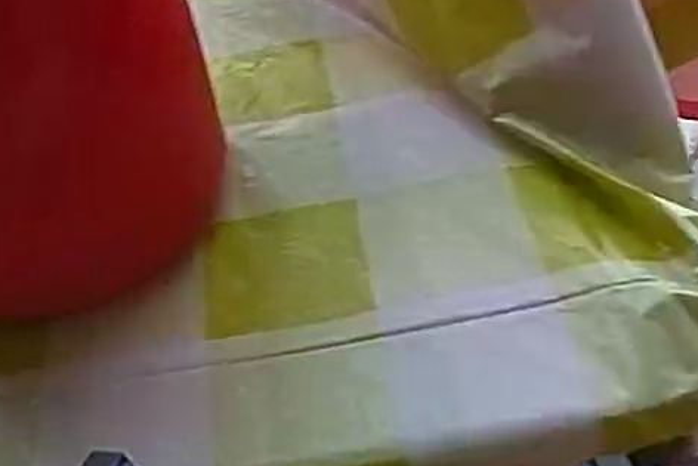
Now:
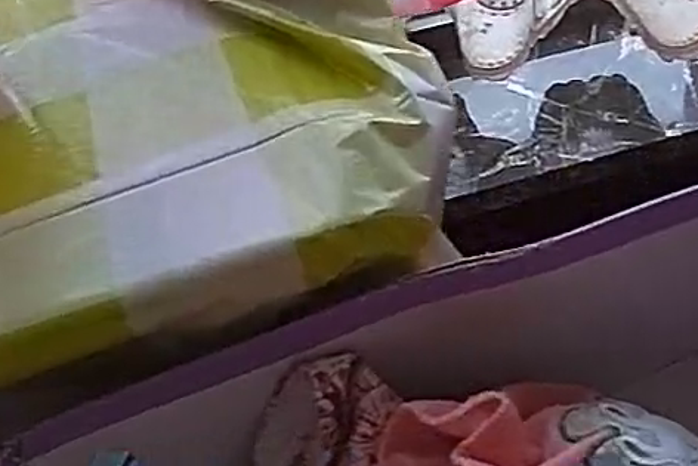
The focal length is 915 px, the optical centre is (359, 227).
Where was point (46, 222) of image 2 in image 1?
[319, 352]
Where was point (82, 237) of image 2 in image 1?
[362, 377]
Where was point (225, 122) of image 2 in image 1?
[518, 267]
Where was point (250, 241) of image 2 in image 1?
[554, 413]
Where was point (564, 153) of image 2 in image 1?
out of view
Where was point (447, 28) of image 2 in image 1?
hidden
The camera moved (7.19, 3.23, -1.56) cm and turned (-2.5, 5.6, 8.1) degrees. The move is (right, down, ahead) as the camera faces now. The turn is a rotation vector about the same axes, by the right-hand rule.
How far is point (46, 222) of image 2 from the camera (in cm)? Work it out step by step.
In image 1: (319, 352)
Lens distortion: too large to triangulate
Depth ≈ 30.1 cm
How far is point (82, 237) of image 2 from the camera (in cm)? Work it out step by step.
In image 1: (362, 377)
Lens distortion: too large to triangulate
Depth ≈ 29.4 cm
